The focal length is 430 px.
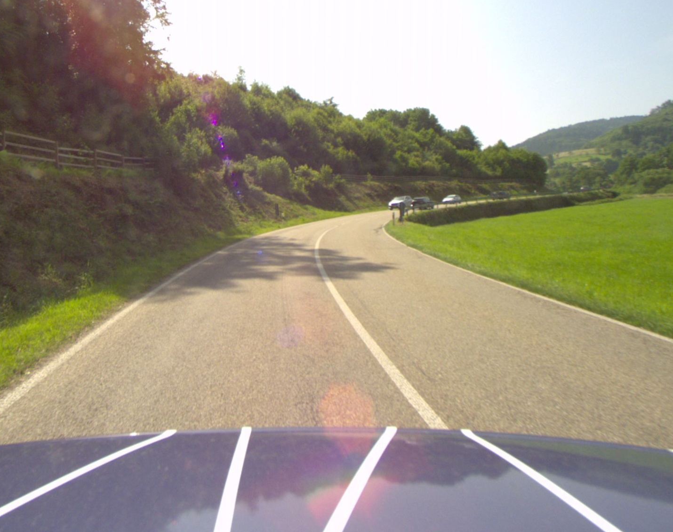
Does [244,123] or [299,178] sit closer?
[299,178]

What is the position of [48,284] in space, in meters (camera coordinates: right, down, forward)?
(-6.17, 0.45, 8.26)

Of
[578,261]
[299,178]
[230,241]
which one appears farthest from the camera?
[299,178]

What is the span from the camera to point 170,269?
1113 cm

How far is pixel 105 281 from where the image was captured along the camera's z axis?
952 cm

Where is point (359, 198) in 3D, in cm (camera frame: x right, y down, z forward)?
(268, -926, 5994)

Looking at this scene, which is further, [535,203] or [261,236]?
[535,203]

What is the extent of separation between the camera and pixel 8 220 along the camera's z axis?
344 inches

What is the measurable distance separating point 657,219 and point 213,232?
126 ft

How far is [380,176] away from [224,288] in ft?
214

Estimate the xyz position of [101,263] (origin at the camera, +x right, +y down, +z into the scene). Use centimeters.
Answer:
(-652, 0, 1090)

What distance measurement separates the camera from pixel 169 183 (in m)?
21.5

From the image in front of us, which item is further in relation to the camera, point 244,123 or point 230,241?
point 244,123

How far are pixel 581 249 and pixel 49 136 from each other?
93.6 feet

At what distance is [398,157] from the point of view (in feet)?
269

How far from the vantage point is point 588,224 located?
4609cm

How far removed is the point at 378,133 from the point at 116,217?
69.4 meters

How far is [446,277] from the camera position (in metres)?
10.2

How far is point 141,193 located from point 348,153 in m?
55.3

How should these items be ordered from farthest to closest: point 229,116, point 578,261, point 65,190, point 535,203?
point 535,203 → point 229,116 → point 578,261 → point 65,190

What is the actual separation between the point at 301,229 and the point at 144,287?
1820 cm

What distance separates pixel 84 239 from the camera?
432 inches

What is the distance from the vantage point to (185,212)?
825 inches
